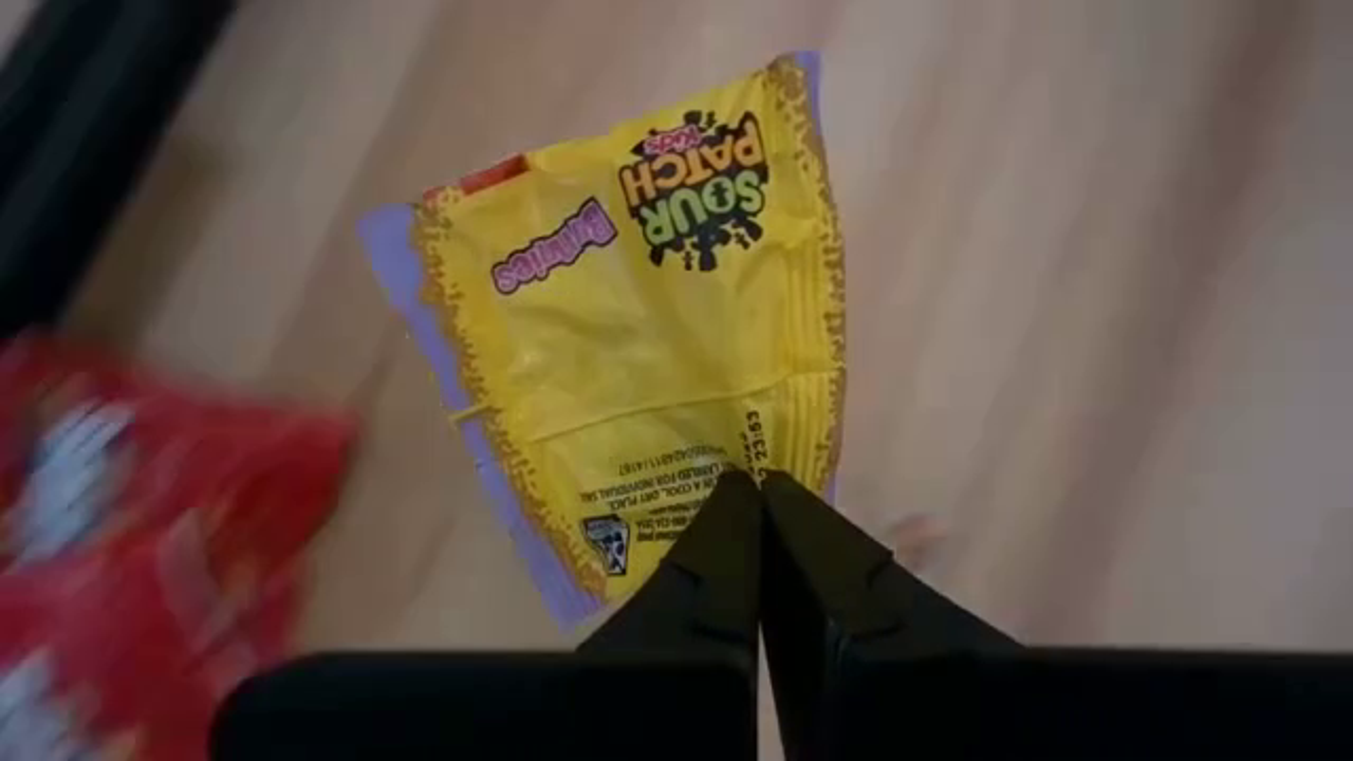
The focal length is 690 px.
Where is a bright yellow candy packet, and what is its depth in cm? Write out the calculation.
Position in the image: (633, 297)
Edges: (461, 424), (843, 276)
Size in the image = √((843 − 461)² + (424 − 276)²) = 410 px
Actual size ≈ 6.7 cm
Distance from the camera = focal length × actual size ÷ size in the image = 690 × 6.7 ÷ 410 = 11.3 cm
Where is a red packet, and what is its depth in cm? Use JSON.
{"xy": [127, 527], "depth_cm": 13.8}
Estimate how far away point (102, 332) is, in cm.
14.8
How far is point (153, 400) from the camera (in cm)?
14.3
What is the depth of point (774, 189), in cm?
10.4
